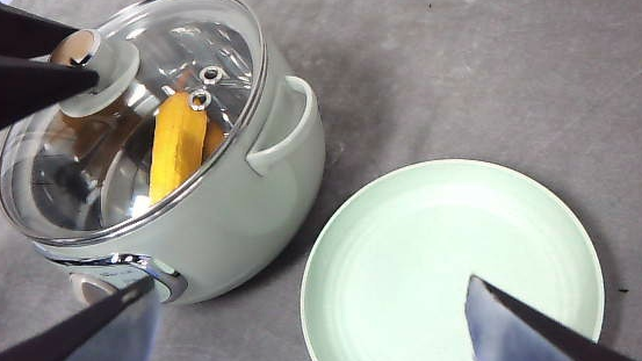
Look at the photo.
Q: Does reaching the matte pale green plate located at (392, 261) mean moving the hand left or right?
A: right
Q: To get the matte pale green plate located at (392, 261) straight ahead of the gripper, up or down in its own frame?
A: down
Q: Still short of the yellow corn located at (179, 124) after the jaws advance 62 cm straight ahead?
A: no
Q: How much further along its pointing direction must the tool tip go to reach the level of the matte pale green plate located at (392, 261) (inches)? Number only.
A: 9.3
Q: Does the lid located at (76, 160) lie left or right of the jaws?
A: left
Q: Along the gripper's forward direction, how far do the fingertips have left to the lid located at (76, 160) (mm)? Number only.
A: 313
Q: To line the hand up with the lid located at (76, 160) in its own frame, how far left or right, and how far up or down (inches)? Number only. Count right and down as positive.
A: -8.0, 2.7
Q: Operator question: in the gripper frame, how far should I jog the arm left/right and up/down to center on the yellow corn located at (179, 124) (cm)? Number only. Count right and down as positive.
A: -11.6, 4.1
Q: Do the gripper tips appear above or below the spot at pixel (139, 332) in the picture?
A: above
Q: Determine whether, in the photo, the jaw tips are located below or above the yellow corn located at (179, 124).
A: below
